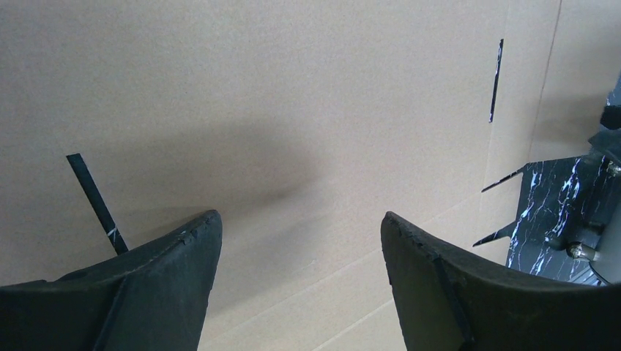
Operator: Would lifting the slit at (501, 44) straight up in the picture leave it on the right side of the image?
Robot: Yes.
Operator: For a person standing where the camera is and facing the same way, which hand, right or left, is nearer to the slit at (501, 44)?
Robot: Right.
